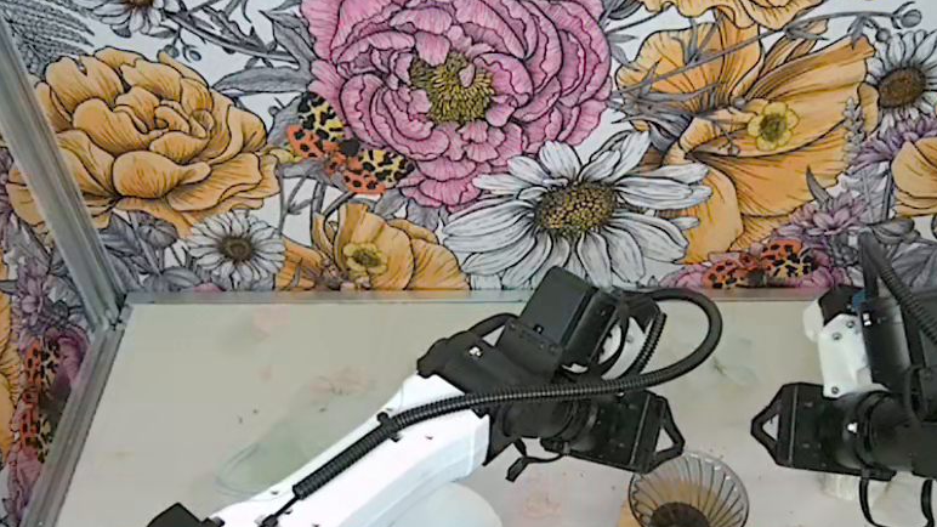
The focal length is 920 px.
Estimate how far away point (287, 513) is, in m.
0.52
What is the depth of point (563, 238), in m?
1.21
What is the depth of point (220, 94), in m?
1.05
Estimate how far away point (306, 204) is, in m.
1.17
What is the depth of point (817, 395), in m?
0.70
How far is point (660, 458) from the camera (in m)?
0.78
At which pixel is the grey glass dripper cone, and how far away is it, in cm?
(696, 504), 89.5 cm
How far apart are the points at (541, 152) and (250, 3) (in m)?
0.36
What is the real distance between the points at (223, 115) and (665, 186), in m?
0.54
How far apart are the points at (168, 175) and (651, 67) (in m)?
0.59
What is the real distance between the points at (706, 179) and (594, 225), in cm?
15.4
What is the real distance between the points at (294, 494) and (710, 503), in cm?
48.1
